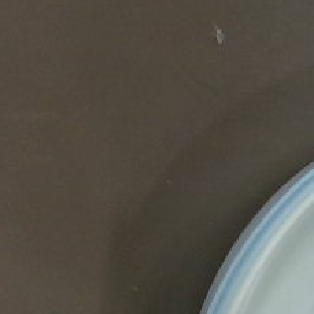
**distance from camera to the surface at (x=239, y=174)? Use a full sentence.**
The distance between the lens and the surface at (x=239, y=174) is 8 in.

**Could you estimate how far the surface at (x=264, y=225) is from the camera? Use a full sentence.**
The surface at (x=264, y=225) is at a depth of 7 in.

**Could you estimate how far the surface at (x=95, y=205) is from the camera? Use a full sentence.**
The distance between the camera and the surface at (x=95, y=205) comes out to 7 in.

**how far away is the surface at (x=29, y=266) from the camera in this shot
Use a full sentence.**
The range from the camera to the surface at (x=29, y=266) is 7 in.

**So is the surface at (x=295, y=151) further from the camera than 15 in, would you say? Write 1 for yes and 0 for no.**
0

